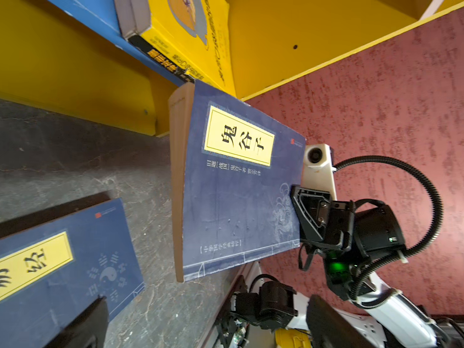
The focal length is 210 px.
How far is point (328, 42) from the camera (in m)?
0.284
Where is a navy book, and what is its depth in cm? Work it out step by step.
Location: (236, 153)
Edge pixels: (236, 99), (241, 264)
Apparent size = √((241 - 236)² + (264 - 99)²) = 165 px
Real size ≈ 13.3 cm
Distance from the camera = focal length × real size / apparent size = 210 × 13.3 / 165 = 16.9 cm
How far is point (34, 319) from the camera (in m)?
0.193
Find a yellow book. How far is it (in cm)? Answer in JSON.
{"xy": [179, 32], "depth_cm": 19.4}
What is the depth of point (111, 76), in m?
0.332
